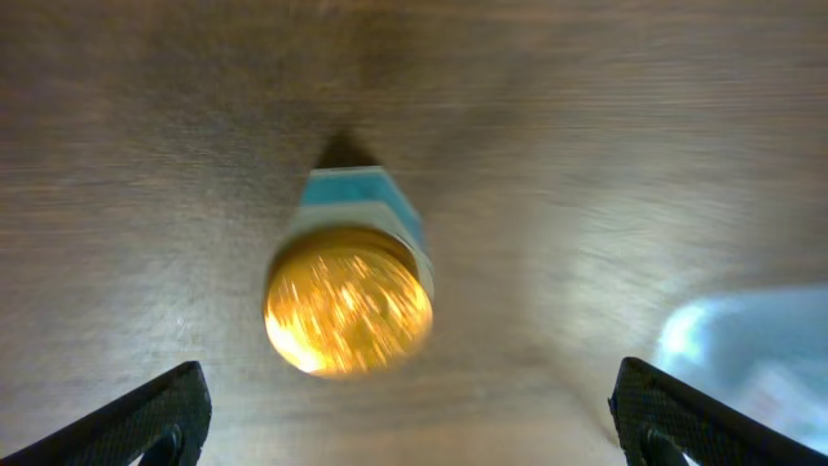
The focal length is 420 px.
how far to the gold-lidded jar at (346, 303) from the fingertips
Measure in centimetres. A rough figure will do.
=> 2
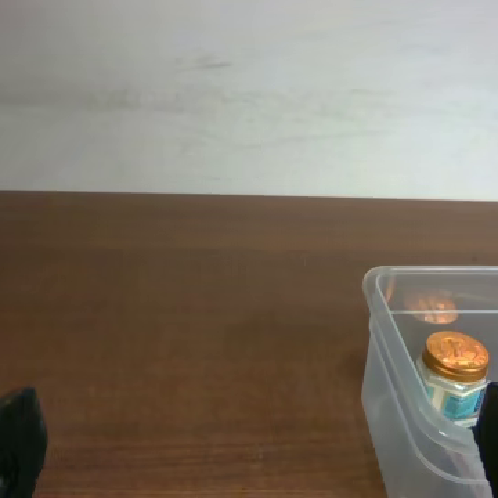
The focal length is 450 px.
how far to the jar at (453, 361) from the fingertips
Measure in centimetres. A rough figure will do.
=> 21
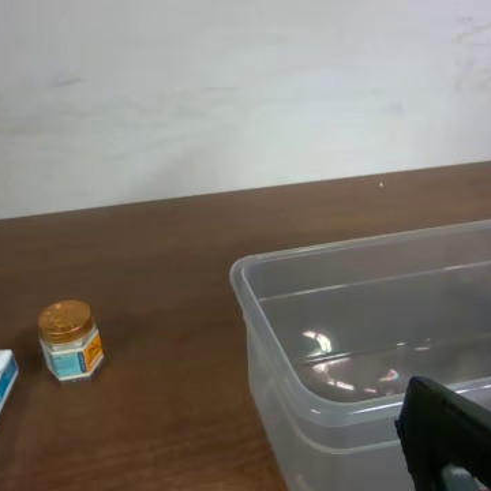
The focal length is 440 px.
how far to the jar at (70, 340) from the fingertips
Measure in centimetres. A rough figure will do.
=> 24
